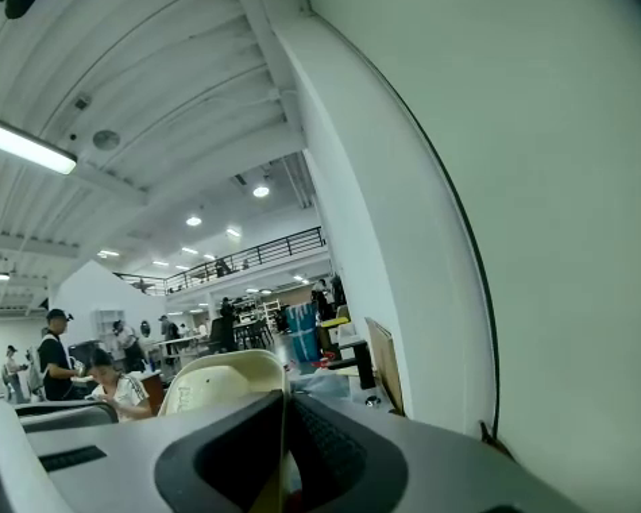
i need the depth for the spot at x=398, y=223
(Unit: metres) 0.503
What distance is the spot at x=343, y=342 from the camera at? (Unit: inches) 65.2
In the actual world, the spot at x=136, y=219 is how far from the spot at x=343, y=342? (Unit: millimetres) 2844
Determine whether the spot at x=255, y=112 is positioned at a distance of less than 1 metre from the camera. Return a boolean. false
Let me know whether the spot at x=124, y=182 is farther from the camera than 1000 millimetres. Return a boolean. true
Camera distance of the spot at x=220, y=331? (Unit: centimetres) 264.4
